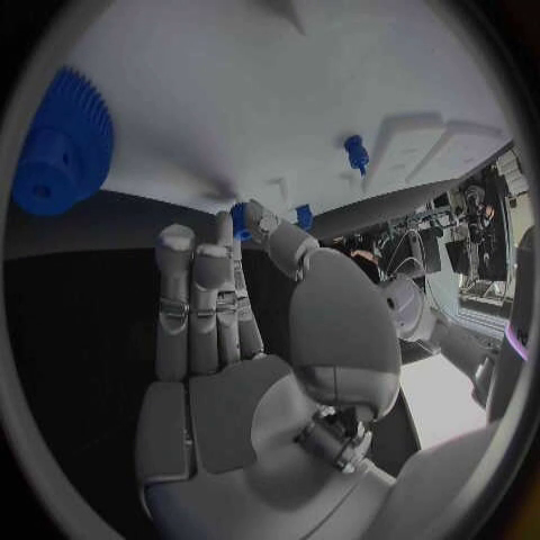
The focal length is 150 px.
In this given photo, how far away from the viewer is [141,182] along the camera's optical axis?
6.8cm

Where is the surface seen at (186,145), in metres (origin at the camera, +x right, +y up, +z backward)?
(-0.041, 0.050, -0.061)

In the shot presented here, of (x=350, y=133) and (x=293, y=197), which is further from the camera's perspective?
(x=293, y=197)

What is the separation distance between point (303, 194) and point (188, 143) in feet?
0.430

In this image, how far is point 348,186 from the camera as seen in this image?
0.520 feet

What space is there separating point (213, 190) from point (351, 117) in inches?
4.10

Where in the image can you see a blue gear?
(63, 147)

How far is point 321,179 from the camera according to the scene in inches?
5.33

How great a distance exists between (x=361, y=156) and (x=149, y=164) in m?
0.131

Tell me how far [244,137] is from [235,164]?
0.021 metres

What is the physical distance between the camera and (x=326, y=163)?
0.108 m

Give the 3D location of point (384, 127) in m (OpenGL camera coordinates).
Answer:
(0.077, 0.074, -0.065)

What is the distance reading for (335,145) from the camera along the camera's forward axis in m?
0.087

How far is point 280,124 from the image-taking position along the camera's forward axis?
0.065 m

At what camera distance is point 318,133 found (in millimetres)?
74

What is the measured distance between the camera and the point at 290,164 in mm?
103

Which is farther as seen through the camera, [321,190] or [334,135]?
[321,190]

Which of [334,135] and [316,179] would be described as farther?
[316,179]
